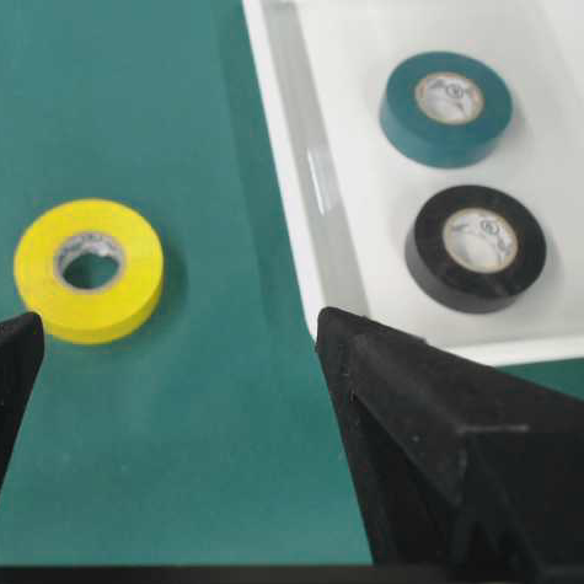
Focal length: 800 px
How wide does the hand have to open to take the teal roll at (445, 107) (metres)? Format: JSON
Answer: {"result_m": 0.066}
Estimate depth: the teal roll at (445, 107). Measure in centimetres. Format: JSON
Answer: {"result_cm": 44.2}
